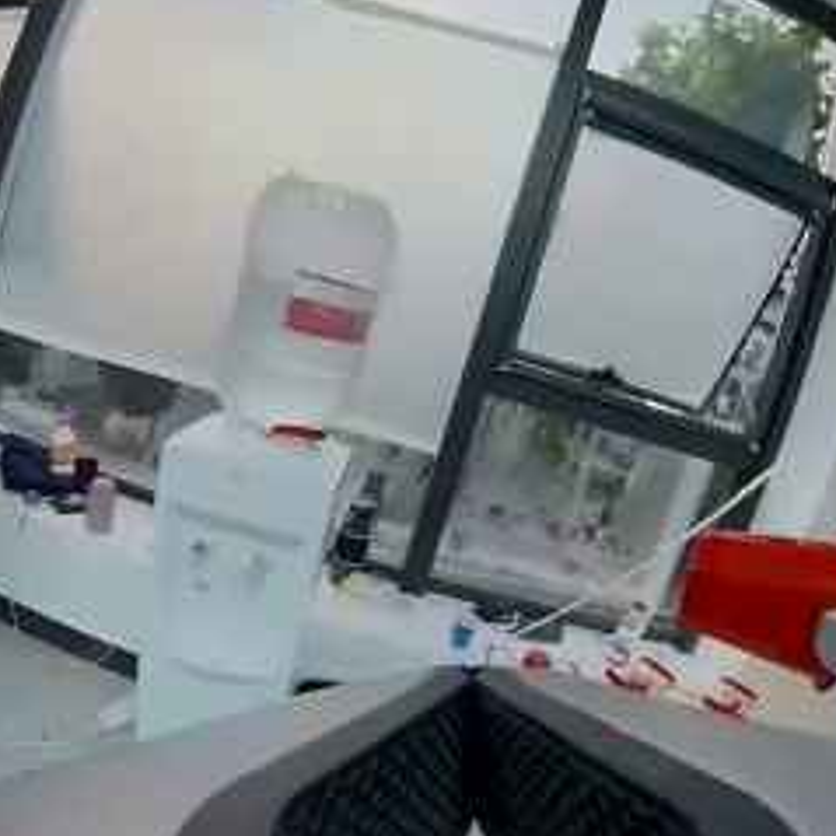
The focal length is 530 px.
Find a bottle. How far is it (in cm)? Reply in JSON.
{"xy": [323, 246], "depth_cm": 81.5}
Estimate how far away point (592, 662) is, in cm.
139.5
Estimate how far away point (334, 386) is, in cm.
90.0
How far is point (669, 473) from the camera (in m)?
1.644
